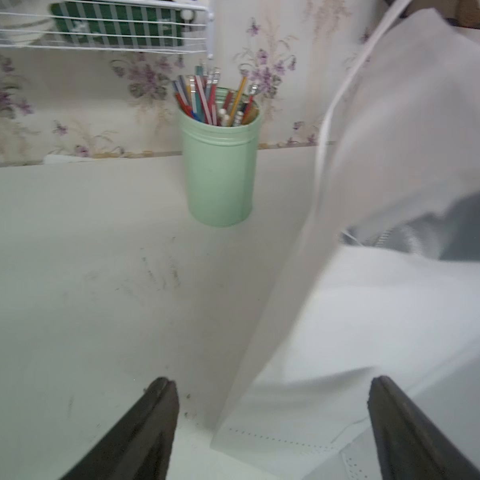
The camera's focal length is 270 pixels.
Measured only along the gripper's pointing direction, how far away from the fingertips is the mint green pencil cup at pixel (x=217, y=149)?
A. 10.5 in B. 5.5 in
A.
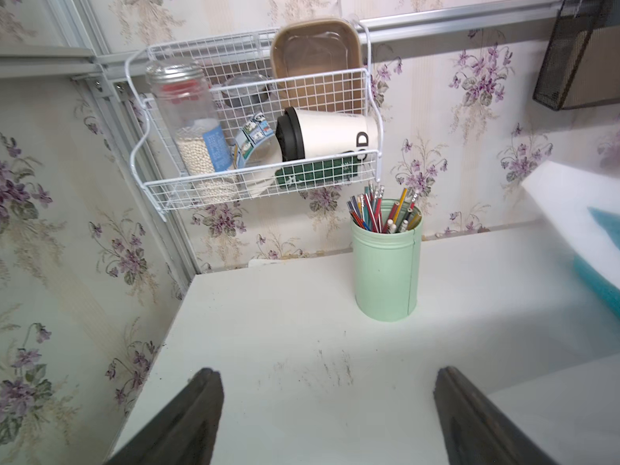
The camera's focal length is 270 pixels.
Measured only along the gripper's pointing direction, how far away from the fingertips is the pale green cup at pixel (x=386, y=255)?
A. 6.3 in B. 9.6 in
B.
